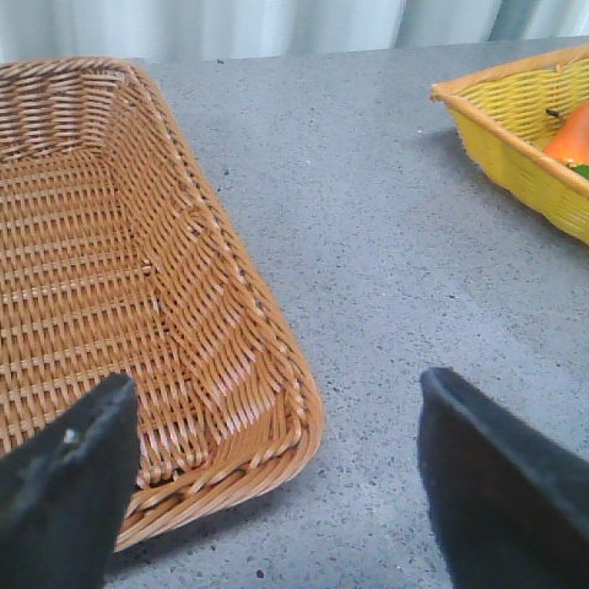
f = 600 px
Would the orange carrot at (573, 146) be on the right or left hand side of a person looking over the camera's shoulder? right
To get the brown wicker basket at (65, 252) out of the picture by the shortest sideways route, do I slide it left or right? left
